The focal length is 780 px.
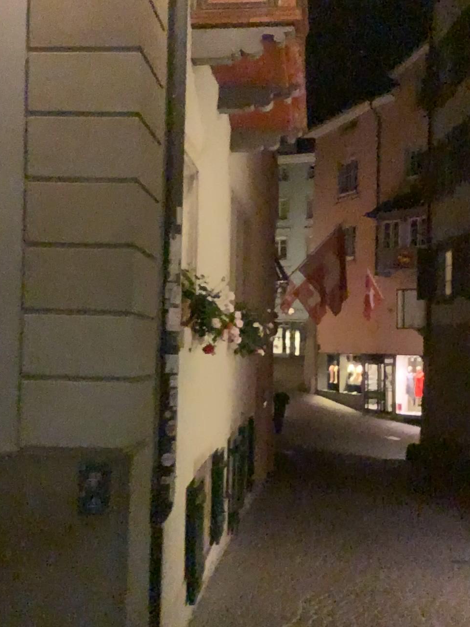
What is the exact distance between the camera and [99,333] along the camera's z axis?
3.65 metres

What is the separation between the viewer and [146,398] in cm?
365

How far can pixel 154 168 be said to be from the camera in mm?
3666

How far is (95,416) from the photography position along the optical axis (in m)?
3.65

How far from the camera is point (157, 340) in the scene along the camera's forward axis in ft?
13.2

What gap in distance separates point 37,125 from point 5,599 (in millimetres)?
2231

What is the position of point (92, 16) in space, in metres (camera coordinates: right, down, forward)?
(-0.68, -1.42, 3.70)

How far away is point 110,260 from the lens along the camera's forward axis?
364cm

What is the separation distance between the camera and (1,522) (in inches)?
142

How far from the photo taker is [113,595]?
3.54 m

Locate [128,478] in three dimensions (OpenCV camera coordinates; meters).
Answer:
(-0.49, 0.76, 3.56)

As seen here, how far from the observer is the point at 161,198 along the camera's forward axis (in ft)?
12.9

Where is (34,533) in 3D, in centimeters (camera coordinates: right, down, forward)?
(-93, 102, 359)
